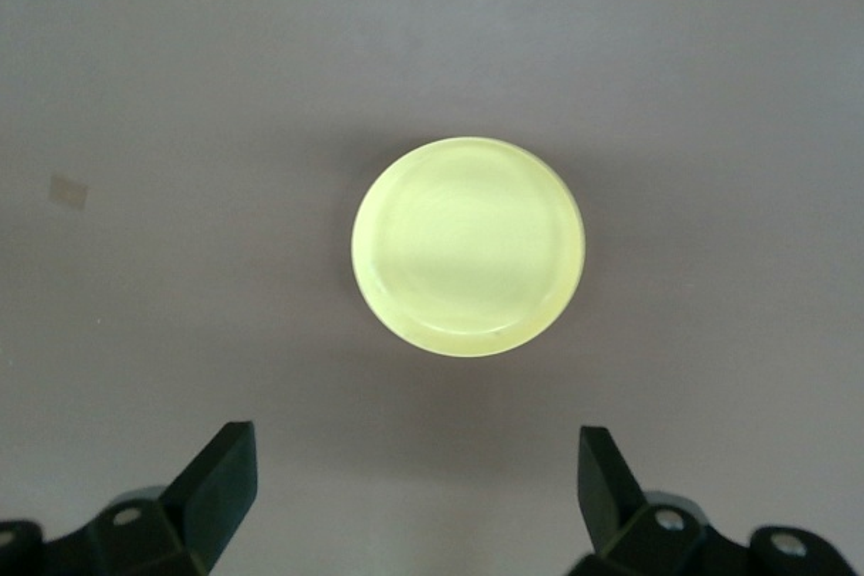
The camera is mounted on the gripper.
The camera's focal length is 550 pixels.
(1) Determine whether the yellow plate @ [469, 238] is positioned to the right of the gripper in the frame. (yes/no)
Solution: Yes
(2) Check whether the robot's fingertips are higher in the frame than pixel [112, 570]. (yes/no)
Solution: Yes
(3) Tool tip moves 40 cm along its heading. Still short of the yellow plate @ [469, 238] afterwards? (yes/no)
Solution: No
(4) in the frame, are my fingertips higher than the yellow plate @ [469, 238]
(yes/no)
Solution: No
